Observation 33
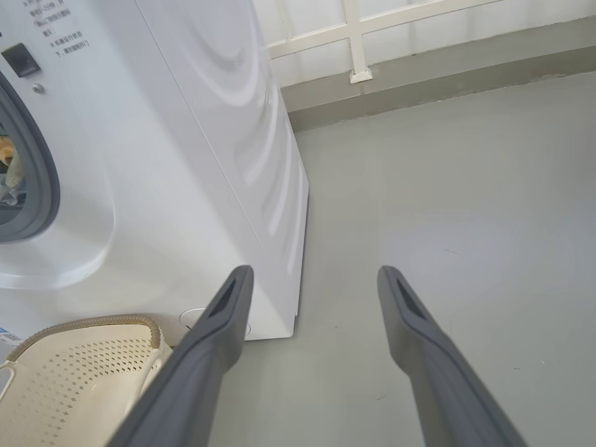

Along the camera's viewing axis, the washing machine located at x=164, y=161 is 0.263 metres out.
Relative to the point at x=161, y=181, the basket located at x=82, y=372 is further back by 0.244 metres.
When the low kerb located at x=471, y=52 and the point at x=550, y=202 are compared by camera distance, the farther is the low kerb located at x=471, y=52.
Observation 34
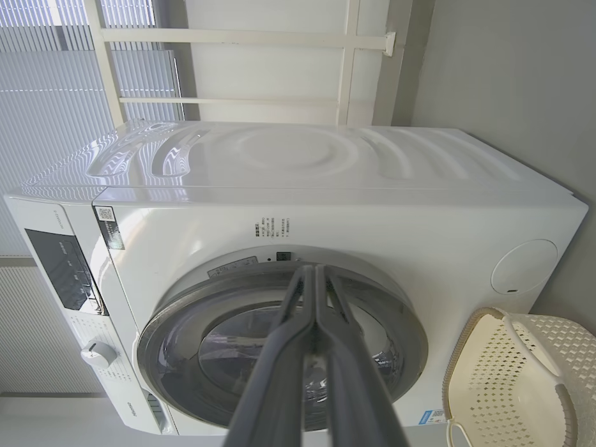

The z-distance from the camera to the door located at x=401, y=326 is 0.426 metres.
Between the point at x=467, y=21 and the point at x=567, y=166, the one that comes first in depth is the point at x=567, y=166.
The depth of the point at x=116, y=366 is 0.545 metres.
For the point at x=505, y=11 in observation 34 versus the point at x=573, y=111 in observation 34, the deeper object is the point at x=505, y=11 in observation 34.
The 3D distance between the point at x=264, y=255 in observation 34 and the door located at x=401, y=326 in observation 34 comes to 0.213 metres.
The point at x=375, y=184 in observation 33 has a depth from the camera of 0.688 metres.
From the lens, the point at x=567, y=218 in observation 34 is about 0.406 metres away.
